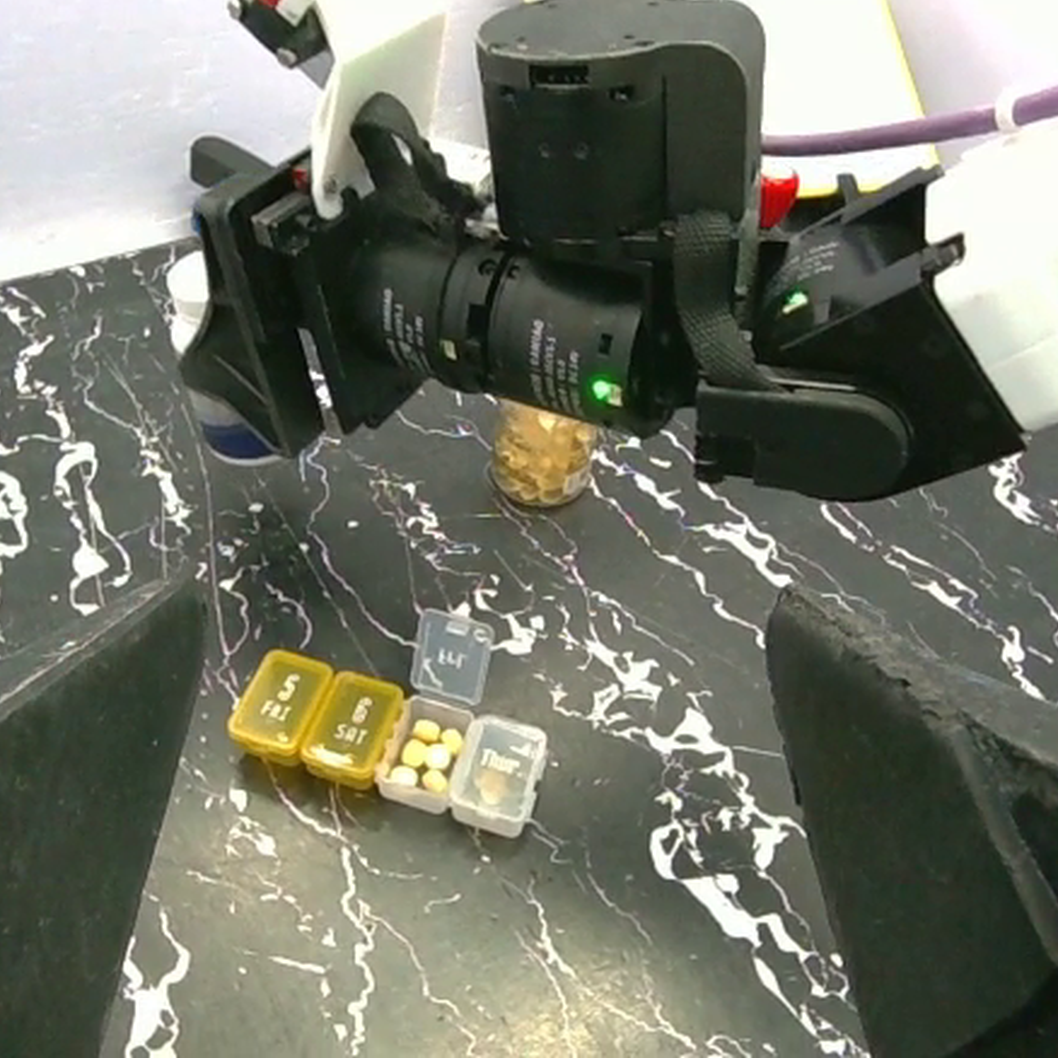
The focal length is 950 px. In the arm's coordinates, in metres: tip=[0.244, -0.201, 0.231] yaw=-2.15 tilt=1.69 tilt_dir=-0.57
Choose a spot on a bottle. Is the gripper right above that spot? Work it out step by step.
Bottle: pixel (544, 452)
Where the gripper would land: (431, 1046)
Error right in the image ≈ 0.039 m
Error up in the image ≈ 0.243 m
Image right, in the arm's axes = (cos(yaw), sin(yaw)) = (cos(-2.15), sin(-2.15)) = (-0.547, -0.837)
Image up, in the arm's axes = (-sin(yaw), cos(yaw)) = (0.837, -0.547)
Move = error right × image right + error up × image up = 0.039 × (-0.547, -0.837) + 0.243 × (0.837, -0.547) = (0.182, -0.166) m
Goal = tip + move = (0.244, -0.201) + (0.182, -0.166) = (0.426, -0.367) m
Distance to move = √(0.182² + (-0.166)²) = 0.246 m
Lined up (within 0.02 m)? 0.246 ≥ 0.02, so no
